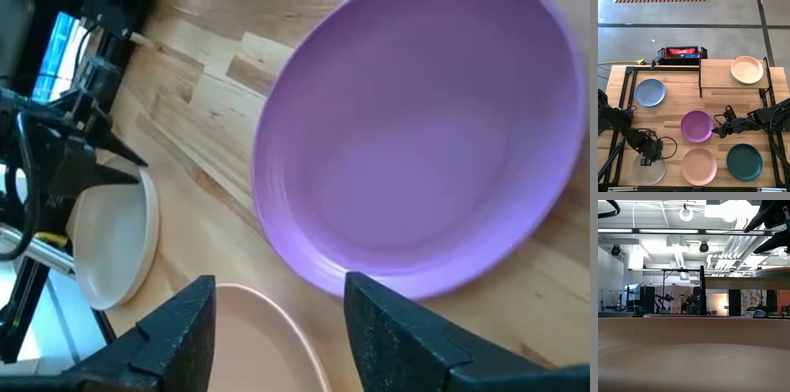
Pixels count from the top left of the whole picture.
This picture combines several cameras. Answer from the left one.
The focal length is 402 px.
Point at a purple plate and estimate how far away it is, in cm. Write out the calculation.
Pixel: (420, 148)
Edge pixels: (254, 150), (577, 150)
Size in the image = 577 - 254 = 323 px
Actual size: about 19.3 cm
Distance from the camera = focal length * actual size / size in the image = 402 * 19.3 / 323 = 24.0 cm
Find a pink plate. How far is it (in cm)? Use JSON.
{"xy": [272, 359], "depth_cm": 29.5}
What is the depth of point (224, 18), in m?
0.403
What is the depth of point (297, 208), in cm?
29.3
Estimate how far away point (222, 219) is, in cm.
36.3
